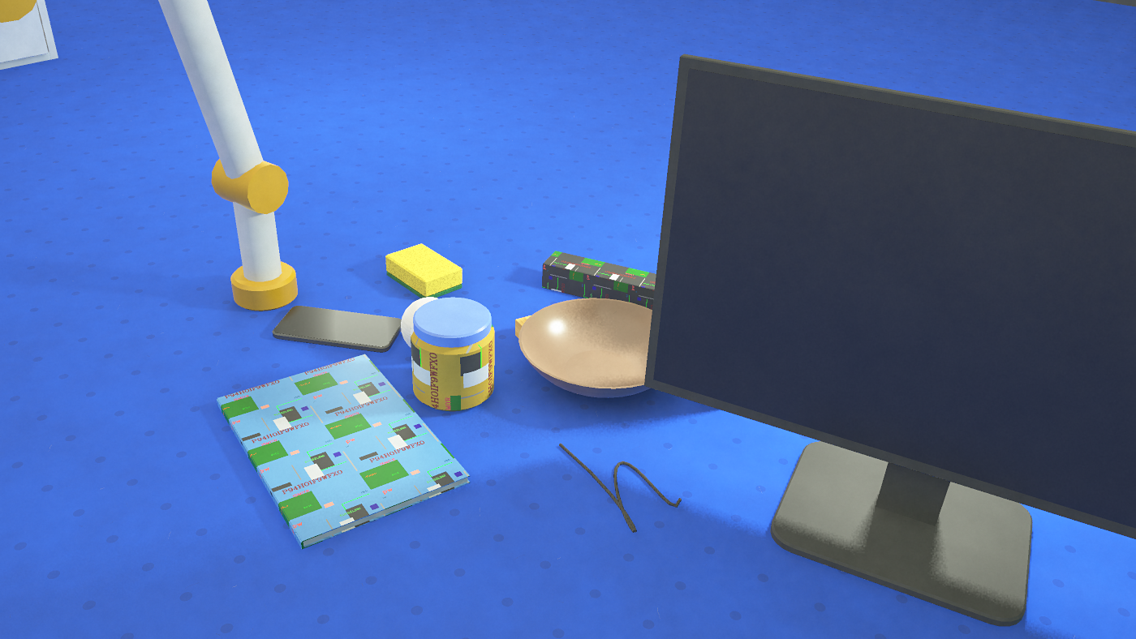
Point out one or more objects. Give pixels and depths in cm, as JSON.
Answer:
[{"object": "phone", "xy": [338, 328], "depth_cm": 111.0}, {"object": "bowl", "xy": [590, 345], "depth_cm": 111.0}]

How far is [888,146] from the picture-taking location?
28.15 inches

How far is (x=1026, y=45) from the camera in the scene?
2503mm

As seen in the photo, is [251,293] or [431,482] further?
[251,293]

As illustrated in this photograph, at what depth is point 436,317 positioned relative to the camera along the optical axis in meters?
0.973

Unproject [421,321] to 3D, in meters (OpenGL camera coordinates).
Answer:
(-0.153, -0.002, -0.965)

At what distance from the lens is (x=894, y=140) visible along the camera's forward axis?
0.711m

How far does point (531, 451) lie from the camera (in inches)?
37.17

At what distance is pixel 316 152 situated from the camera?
63.41 inches

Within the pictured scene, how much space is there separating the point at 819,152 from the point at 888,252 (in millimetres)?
100

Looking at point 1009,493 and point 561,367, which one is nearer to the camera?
point 1009,493

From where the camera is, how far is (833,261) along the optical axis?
77.8 centimetres

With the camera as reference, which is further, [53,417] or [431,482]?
[53,417]

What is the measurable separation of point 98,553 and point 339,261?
55.8 centimetres

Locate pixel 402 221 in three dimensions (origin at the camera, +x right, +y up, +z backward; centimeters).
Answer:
(-24.9, 14.7, -138.9)

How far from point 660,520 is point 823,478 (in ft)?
0.570

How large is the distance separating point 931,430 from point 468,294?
0.615 metres

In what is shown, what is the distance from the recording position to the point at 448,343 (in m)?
0.947
